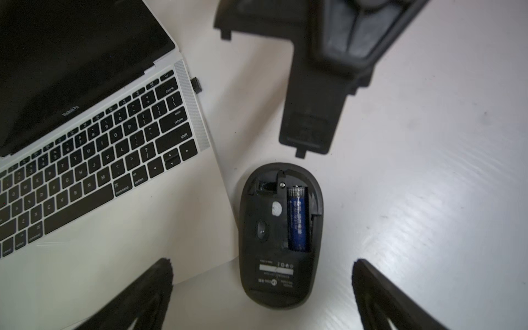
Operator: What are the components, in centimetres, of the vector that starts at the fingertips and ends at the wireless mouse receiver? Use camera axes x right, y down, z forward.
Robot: [-7.2, -12.9, 10.2]
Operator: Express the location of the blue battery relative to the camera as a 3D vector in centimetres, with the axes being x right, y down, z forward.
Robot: [2.5, 3.5, 13.0]
